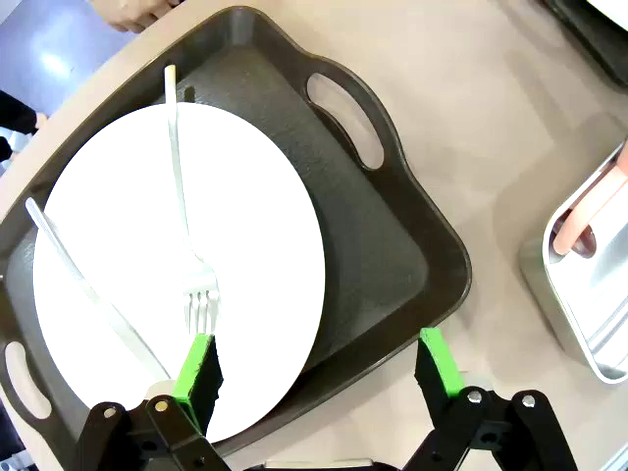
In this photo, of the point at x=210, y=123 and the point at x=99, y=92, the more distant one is the point at x=99, y=92.
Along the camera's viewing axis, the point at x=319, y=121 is 9.9 in out.
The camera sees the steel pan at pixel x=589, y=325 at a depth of 8.3 in.
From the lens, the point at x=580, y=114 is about 9.0 in away.
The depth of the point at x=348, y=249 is 9.4 in.
